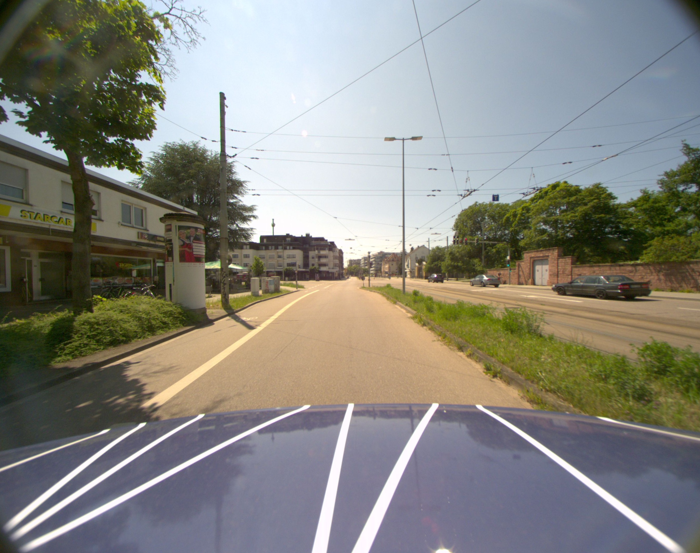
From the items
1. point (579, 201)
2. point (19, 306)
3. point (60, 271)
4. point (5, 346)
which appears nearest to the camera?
point (5, 346)

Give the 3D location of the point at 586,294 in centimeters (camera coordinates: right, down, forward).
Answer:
(1454, 114, 1524)

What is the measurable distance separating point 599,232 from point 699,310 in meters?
21.9

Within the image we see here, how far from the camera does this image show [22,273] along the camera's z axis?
11609 millimetres

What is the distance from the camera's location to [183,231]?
9848mm

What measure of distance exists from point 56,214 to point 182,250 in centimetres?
698

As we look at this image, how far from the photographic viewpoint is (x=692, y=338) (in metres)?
6.23

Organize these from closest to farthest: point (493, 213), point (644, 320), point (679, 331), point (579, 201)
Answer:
point (679, 331) → point (644, 320) → point (579, 201) → point (493, 213)

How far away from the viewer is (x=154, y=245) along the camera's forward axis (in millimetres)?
16769

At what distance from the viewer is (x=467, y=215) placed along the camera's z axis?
4447 centimetres

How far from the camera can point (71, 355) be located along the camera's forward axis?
16.1 feet

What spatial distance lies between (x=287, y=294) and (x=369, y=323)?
1618 centimetres

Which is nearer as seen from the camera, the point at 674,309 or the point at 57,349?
the point at 57,349

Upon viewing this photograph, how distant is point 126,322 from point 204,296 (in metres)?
4.11

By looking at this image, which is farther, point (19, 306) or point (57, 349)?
point (19, 306)

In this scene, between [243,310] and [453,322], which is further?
[243,310]

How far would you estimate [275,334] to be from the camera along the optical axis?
749cm

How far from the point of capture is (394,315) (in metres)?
10.2

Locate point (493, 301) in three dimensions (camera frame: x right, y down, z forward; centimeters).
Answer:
(850, 153, 1476)

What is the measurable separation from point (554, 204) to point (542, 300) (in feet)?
68.4

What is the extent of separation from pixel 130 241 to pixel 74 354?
13.0m

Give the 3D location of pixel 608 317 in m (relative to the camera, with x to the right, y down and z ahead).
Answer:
(9.75, 1.54, 9.33)

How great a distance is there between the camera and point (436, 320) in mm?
7772
